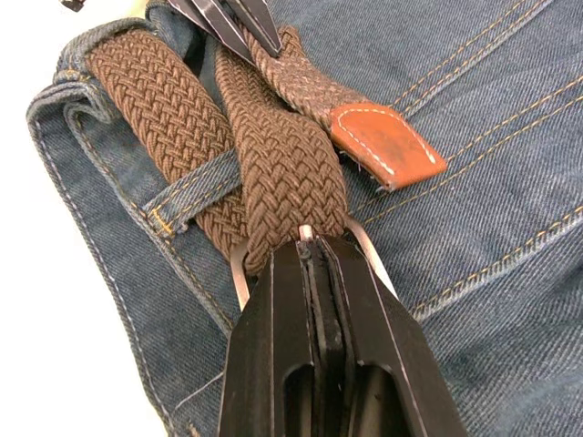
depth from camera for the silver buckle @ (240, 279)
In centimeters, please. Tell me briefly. From the lens, the silver buckle @ (240, 279) is about 9.2 centimeters away.
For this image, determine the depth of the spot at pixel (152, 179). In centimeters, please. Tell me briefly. Along the camera's viewing axis, the spot at pixel (152, 179) is 12.9 centimeters out.
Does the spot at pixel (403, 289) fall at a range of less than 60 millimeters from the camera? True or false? False
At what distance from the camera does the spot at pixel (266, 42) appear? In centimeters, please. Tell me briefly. Looking through the camera, the spot at pixel (266, 42) is about 13.3 centimeters away.
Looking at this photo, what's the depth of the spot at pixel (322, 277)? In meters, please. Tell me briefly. The distance from the camera to the spot at pixel (322, 277) is 0.073 meters.
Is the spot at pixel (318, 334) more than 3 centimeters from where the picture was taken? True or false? True
